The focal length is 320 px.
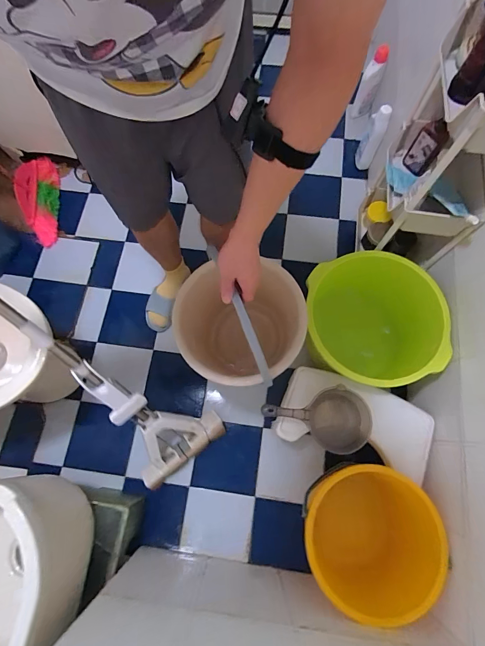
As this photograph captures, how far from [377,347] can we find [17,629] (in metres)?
1.009

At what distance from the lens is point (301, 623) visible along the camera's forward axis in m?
0.709

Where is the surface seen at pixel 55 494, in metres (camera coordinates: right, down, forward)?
(-0.435, 0.397, 0.753)

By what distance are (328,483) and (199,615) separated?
0.426m

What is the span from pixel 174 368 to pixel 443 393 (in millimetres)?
819

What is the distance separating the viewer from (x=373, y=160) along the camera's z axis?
4.183 feet

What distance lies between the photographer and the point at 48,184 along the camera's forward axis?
4.291 feet

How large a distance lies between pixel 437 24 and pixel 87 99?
1.006 m

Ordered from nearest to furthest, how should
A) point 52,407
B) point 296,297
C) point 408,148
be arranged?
point 296,297, point 408,148, point 52,407

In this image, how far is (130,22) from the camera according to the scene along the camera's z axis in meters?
0.245

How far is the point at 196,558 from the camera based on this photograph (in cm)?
89.4

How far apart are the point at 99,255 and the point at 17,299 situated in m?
0.580

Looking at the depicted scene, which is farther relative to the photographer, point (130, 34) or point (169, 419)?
point (169, 419)

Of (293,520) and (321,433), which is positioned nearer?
(321,433)

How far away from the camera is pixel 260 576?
2.910 feet

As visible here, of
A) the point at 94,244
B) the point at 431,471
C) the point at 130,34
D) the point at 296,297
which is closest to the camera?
the point at 130,34

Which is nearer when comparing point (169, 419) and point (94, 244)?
point (169, 419)

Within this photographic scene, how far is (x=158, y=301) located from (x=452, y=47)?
3.347 feet

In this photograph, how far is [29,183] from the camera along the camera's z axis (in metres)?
1.257

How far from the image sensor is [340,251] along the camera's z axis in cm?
124.0

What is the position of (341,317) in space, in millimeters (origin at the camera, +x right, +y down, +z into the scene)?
(337, -18, 1104)

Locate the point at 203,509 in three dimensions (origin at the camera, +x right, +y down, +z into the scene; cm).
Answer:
(-11.8, 56.1, 97.4)

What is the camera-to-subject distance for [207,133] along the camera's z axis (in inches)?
21.98
